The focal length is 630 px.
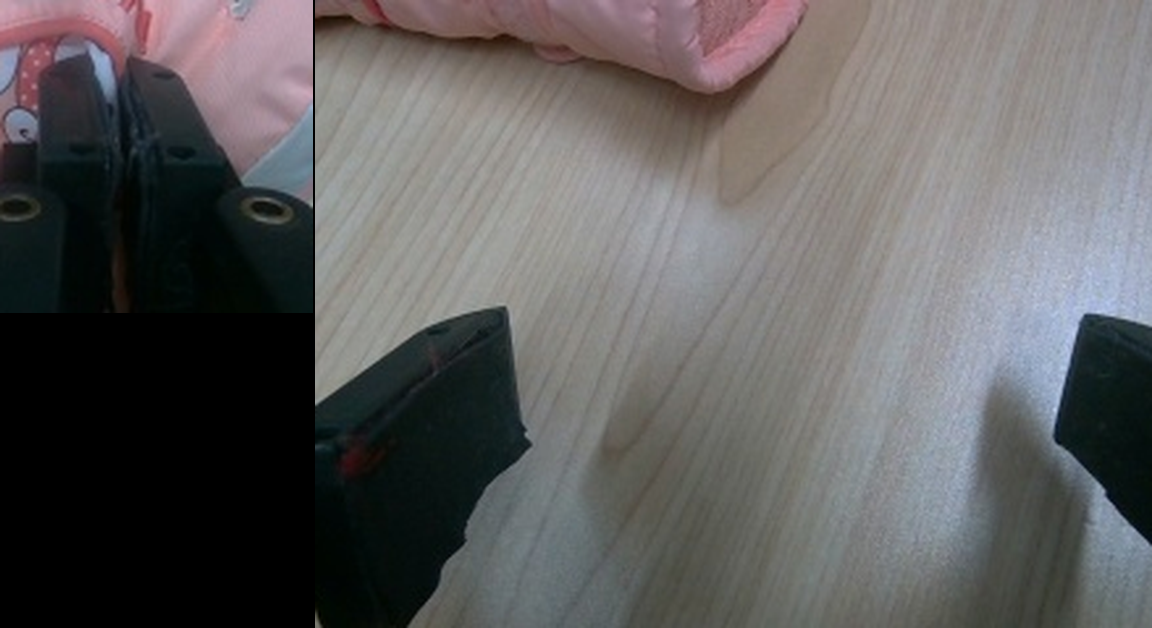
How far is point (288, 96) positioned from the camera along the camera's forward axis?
4.72 inches

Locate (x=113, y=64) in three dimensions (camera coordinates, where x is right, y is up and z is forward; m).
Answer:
(-0.009, 0.018, 0.122)

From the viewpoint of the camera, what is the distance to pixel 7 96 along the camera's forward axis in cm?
13.4

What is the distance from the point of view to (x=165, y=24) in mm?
134

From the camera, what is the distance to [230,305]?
7.6 centimetres

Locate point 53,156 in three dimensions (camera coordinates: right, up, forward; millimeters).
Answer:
(-13, 0, 79)

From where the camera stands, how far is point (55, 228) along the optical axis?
0.229 feet

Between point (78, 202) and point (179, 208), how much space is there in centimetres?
1.3

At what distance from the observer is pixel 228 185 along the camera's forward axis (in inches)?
3.26

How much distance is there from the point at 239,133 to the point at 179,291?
0.044 m

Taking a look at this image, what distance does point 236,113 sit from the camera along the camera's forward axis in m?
0.124

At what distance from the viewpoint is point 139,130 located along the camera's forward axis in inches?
3.52

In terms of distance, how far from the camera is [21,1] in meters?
0.138

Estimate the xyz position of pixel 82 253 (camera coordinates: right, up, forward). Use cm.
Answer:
(-1.0, -1.2, 8.2)
